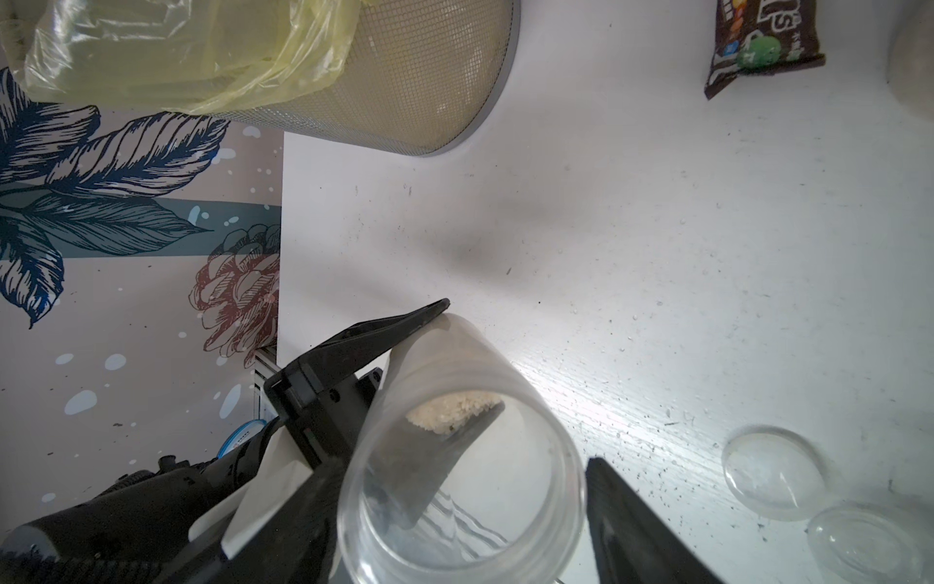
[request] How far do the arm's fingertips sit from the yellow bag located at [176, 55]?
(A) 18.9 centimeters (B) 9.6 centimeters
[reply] (A)
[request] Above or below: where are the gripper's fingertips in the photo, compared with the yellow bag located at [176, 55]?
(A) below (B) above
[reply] (A)
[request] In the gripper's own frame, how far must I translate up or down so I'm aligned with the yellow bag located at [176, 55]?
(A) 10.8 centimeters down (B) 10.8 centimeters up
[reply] (B)
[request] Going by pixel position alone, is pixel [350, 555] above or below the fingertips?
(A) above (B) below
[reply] (B)
